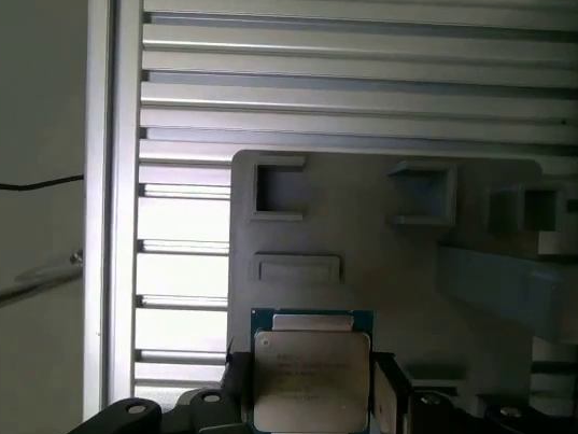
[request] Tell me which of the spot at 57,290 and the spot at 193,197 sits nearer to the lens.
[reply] the spot at 193,197
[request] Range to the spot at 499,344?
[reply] 30 cm
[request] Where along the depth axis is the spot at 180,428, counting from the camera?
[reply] 10 cm
